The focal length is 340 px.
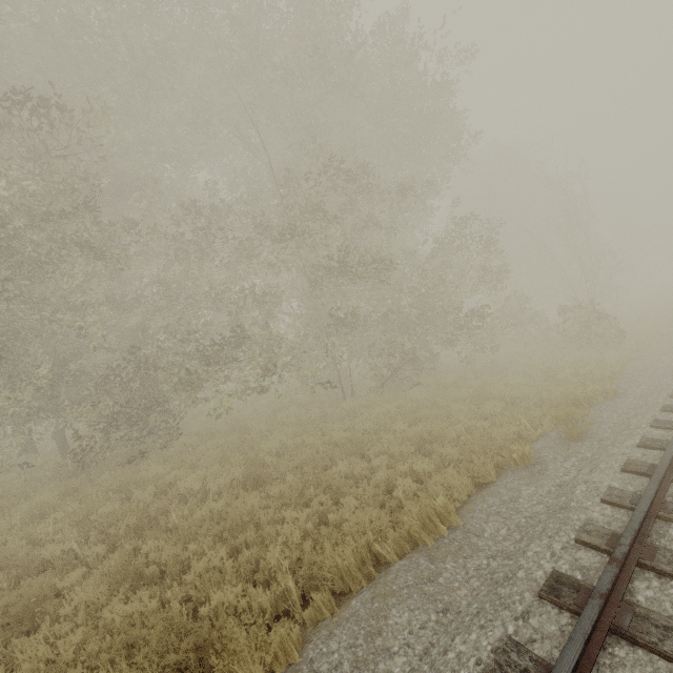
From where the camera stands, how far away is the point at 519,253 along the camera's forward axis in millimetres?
28844

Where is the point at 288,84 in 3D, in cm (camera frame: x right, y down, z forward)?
(-167, -878, 1173)

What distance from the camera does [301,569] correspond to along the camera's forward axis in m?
4.70

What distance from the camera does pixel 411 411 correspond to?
10398 mm

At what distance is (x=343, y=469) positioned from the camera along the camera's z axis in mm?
7293

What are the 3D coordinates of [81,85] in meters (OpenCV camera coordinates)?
(-8.31, -8.17, 10.96)

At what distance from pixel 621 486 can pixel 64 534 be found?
9.84m

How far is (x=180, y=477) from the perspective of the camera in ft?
28.3

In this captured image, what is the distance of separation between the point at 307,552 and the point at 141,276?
41.4ft

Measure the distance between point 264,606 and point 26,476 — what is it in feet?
34.0

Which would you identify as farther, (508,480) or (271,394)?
(271,394)

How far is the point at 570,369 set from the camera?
12055 millimetres

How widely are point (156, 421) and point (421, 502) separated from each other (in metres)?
9.46

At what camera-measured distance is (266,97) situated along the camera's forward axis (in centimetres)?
1241

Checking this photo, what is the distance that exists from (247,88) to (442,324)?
12261 mm

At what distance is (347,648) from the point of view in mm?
3271

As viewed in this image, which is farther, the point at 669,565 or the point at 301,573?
the point at 301,573

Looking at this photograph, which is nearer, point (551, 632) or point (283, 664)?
point (551, 632)

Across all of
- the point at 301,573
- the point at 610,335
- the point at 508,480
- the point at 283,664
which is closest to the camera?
the point at 283,664

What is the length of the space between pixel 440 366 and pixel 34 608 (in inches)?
590

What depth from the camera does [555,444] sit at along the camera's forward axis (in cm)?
661

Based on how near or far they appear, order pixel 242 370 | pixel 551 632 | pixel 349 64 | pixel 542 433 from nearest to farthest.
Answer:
pixel 551 632
pixel 542 433
pixel 242 370
pixel 349 64
